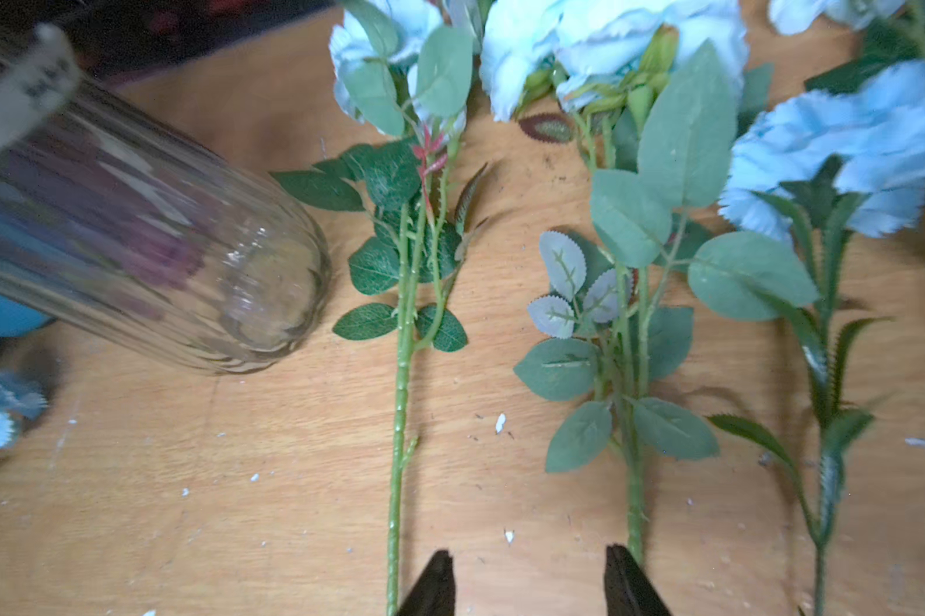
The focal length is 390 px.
Input: I'm trying to aim at the flower at pixel (888, 127) — tell me the sideways and up/down shift.
Output: Correction is 11 cm to the right and 9 cm up.
Input: how much further does the gripper need to advance to be level with the flower at pixel (888, 127)
Output: 7 cm in the pointing direction.
